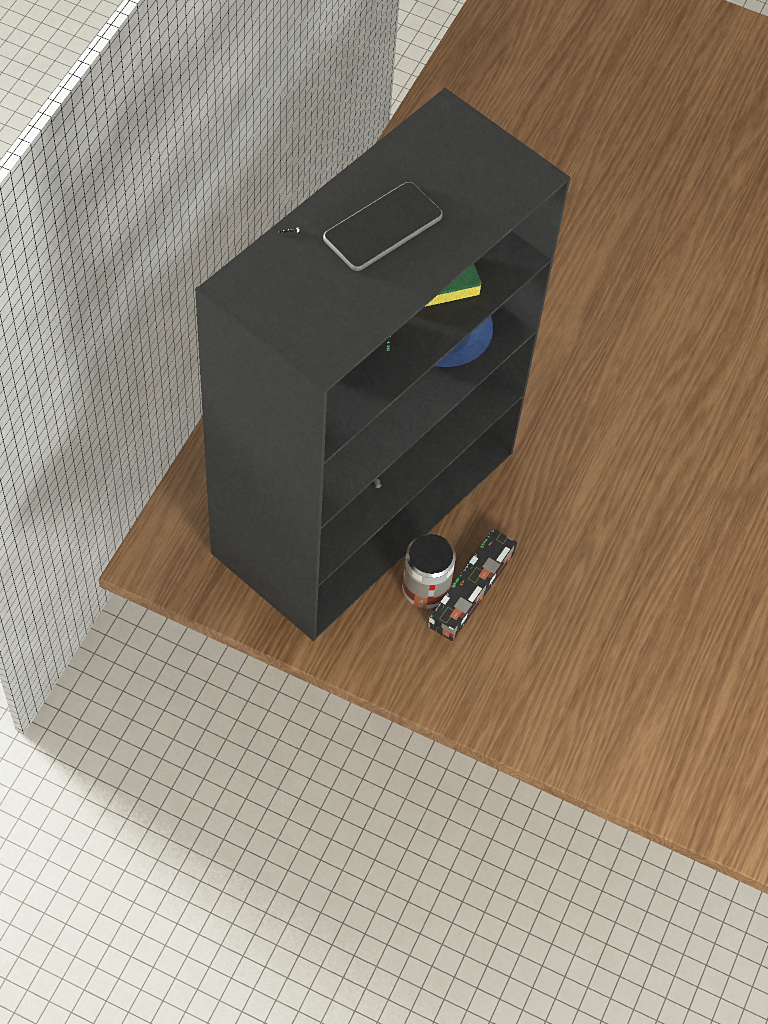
1. Work out how far point x=478, y=445 is from the can at x=428, y=570.
about 32 cm
2. ok so the box at x=472, y=584 and the phone at x=382, y=226, which one is further away from the camera in this shot
the box
3. What depth would a depth sensor at the camera report for the can at x=428, y=570?
about 279 cm
4. What's the z-distance of point x=426, y=423 from the camera?
about 264 cm
5. how far is it the phone at x=382, y=226 to the box at x=472, y=584
about 69 cm
6. the camera and point x=389, y=564 less than 200 cm apart? Yes or no?
no
7. Point x=309, y=315 or point x=438, y=622: which one is farther away from the camera?
point x=438, y=622
